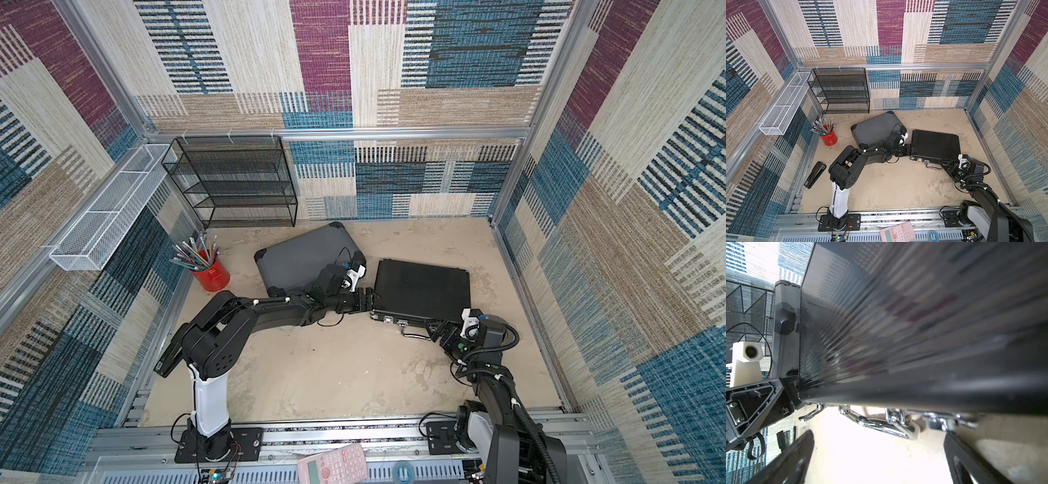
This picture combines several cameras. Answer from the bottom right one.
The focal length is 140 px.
Along the line the hand is pointing, how far ahead of the fingertips does the chrome handle seen at (885,426) lie? Answer in a sentence. -> Projected onto the approach axis, the distance from the fingertips to the chrome handle seen at (885,426) comes to 3.7 cm.
How much do the fingers need to go left or right to get in line with the chrome handle seen at (885,426)? Answer in a sentence. -> The off-center distance of the chrome handle seen at (885,426) from the gripper centerline is 0.5 cm to the right.
